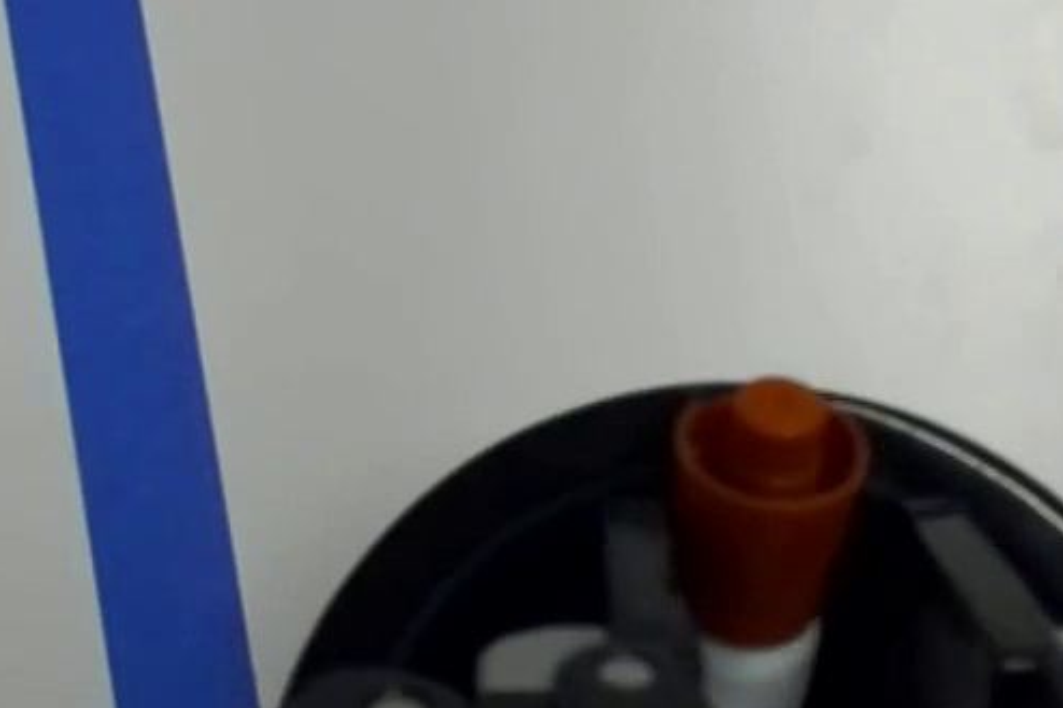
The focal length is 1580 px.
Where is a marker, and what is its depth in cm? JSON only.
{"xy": [773, 452], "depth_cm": 14.9}
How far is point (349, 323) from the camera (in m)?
0.271
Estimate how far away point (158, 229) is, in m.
0.275
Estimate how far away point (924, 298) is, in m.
0.266
